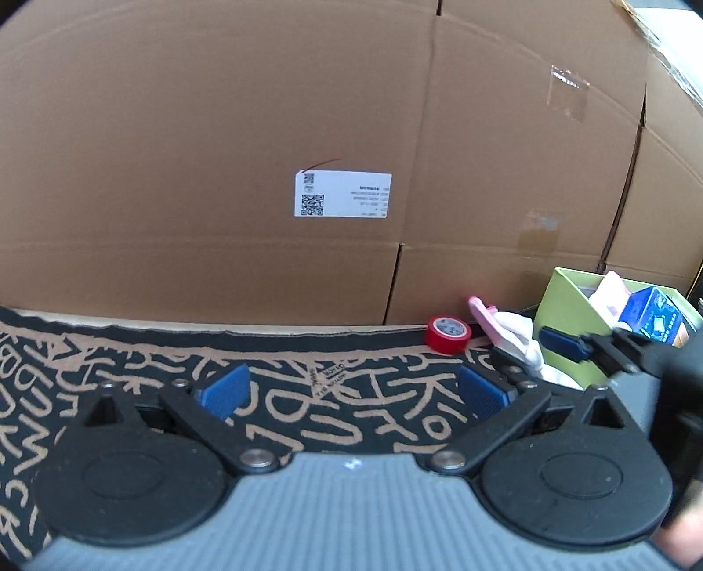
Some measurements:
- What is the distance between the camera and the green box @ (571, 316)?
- approximately 27.0cm
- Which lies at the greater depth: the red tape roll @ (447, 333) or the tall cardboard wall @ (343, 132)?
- the red tape roll
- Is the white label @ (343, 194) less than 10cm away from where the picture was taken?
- no
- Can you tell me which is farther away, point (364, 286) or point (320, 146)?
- point (364, 286)
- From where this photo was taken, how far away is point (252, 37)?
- approximately 18.7cm
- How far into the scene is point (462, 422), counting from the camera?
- approximately 23.7cm
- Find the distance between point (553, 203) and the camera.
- approximately 32.5cm
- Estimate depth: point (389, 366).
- approximately 29.4cm
